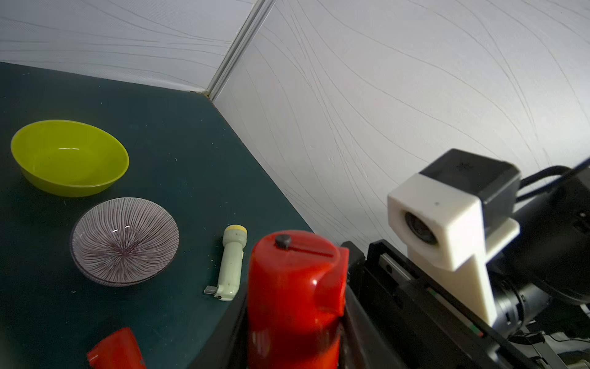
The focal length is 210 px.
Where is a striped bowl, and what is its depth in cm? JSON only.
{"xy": [123, 242], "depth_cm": 28.9}
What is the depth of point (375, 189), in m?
0.634
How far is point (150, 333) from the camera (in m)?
0.264
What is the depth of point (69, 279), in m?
0.244
